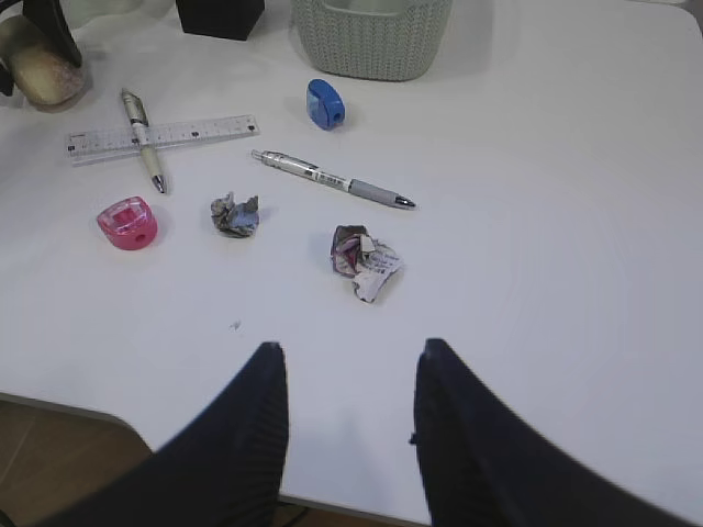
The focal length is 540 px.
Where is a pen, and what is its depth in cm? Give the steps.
Location: (281, 161)
Endpoints: (252, 151), (414, 207)
Apparent size = √((414 - 252)² + (207 - 151)²) = 171 px
Actual size ≈ 15.2 cm
Depth = focal length × actual size / apparent size = 540 × 15.2 / 171 = 48.0 cm
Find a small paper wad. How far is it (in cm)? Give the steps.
Location: (363, 258)
Endpoints: (333, 239), (385, 281)
Apparent size = √((385 - 333)² + (281 - 239)²) = 67 px
Actual size ≈ 4.8 cm
Depth = focal length × actual size / apparent size = 540 × 4.8 / 67 = 38.7 cm
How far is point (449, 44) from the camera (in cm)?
57.8
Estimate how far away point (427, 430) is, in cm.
10.6
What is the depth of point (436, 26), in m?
0.493
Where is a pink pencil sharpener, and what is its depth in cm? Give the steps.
Location: (127, 222)
Endpoints: (115, 204), (143, 246)
Apparent size = √((143 - 115)² + (246 - 204)²) = 50 px
Actual size ≈ 4.0 cm
Depth = focal length × actual size / apparent size = 540 × 4.0 / 50 = 43.2 cm
